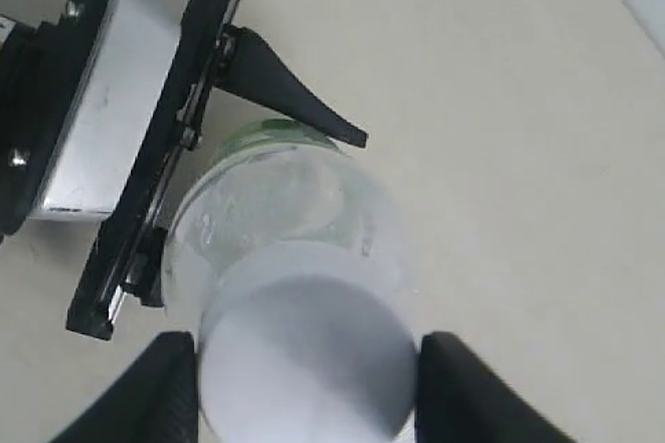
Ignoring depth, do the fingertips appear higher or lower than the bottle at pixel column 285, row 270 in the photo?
lower
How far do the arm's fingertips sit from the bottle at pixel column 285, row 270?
0.025 metres
